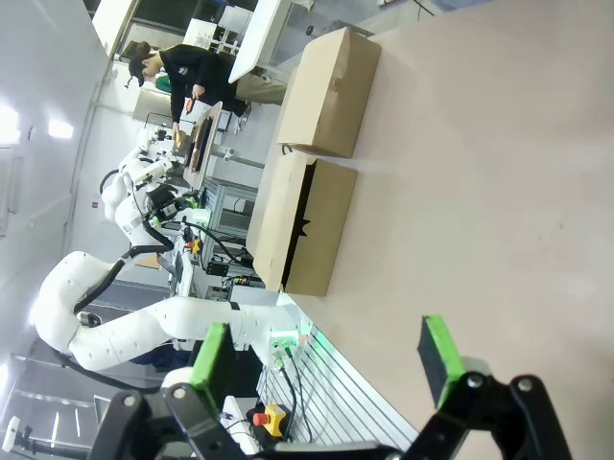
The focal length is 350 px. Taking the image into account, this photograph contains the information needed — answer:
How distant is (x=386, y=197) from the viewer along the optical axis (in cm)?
52.3

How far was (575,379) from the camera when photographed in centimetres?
22.9

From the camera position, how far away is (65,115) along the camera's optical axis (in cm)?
315.9

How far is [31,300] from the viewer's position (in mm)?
3033

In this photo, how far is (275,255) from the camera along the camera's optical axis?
2.135 feet

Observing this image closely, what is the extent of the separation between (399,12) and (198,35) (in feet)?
11.632

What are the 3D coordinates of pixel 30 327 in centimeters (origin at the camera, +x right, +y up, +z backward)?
(-316.8, -103.6, -296.6)

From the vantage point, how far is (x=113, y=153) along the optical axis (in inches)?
176.36

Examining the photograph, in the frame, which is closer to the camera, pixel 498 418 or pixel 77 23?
pixel 498 418

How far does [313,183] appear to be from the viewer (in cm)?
61.1

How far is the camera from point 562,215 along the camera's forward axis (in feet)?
0.897

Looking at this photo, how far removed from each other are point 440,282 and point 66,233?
17.941 ft

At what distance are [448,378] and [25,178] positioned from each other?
3661 mm

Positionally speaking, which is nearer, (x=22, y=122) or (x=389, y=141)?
(x=389, y=141)

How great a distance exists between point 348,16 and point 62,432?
4262 millimetres

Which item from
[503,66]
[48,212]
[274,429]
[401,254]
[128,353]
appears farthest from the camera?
[48,212]

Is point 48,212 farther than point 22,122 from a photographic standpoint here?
Yes

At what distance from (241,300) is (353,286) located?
7.606 ft

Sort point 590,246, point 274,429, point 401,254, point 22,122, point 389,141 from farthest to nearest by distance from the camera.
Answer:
point 22,122, point 274,429, point 389,141, point 401,254, point 590,246

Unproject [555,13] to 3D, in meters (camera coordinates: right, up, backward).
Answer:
(0.296, 0.266, -0.273)

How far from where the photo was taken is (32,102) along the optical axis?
2.163 metres

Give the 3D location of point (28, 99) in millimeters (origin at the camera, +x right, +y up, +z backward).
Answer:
(-2344, 1155, -2067)

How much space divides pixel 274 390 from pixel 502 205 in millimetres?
920
